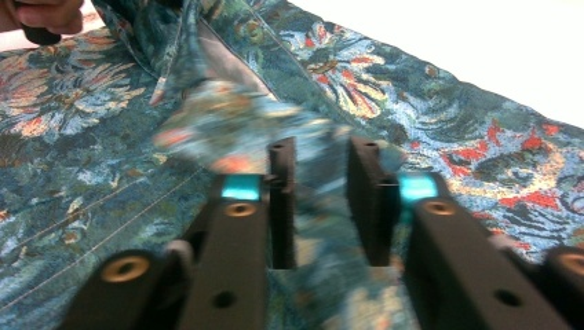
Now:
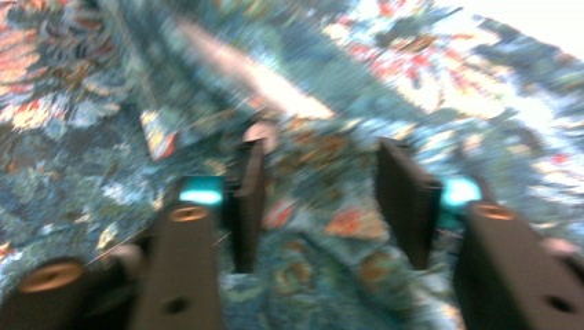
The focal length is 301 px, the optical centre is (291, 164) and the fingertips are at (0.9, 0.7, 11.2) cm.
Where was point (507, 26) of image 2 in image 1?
[392, 51]
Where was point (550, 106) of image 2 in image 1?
[415, 108]
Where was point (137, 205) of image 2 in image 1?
[100, 185]
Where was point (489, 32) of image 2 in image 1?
[378, 56]
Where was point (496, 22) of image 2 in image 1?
[386, 47]
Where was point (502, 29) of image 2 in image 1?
[389, 52]
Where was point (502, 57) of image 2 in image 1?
[384, 74]
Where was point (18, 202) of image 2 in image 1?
[17, 185]
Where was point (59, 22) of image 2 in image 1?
[66, 62]
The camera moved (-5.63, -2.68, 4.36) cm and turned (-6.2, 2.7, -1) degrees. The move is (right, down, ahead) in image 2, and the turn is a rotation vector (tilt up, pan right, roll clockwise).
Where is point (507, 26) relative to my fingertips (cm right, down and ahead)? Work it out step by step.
Match in image 1: (392, 51)
Lens distortion: small
Without the rotation = (392, 51) rotated by (6.2, -2.7, 1) degrees = (383, 16)
Disparity in x = 383 - 507 = -124 px
Pixels from centre = 383 - 291 = 92 px
Depth = (focal length * move right - pixels from centre * move ahead) / disparity = (301 * (-5.63) - 92 * 4.36) / (-124) = (-1694.63 - 401.12) / (-124) = -2095.75 / (-124) = 16.9 cm
Right of the camera ~ 12.3 cm
Down from the camera ~ -7.9 cm
Offset = (right, down, depth) - fingertips = (12.3, -7.9, 16.9) - (0.9, 0.7, 11.2) = (11.4, -8.6, 5.7) cm
Between the fingers? no
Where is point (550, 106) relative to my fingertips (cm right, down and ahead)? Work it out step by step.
Match in image 1: (415, 108)
Lens distortion: small
Without the rotation = (415, 108) rotated by (6.2, -2.7, 1) degrees = (403, 77)
Disparity in x = 403 - 550 = -147 px
Pixels from centre = 403 - 291 = 112 px
Depth = (focal length * move right - pixels from centre * move ahead) / disparity = (301 * (-5.63) - 112 * 4.36) / (-147) = (-1694.63 - 488.32) / (-147) = -2182.95 / (-147) = 14.8 cm
Right of the camera ~ 12.9 cm
Down from the camera ~ -2.9 cm
Offset = (right, down, depth) - fingertips = (12.9, -2.9, 14.8) - (0.9, 0.7, 11.2) = (12.0, -3.6, 3.6) cm
Between the fingers? no
